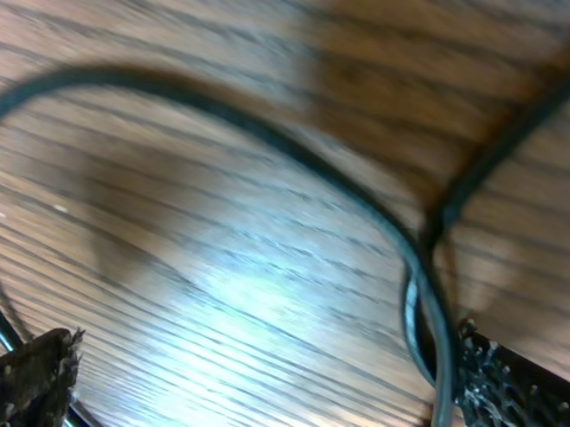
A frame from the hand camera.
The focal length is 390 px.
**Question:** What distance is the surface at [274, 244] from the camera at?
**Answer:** It's roughly 9.1 cm from the lens.

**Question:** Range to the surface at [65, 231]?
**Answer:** Looks like 9.9 cm.

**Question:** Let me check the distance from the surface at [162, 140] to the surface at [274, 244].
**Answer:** Roughly 3.5 cm.

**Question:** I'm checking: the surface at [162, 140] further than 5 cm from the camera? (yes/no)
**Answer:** Yes.

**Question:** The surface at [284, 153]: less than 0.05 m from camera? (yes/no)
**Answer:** No.

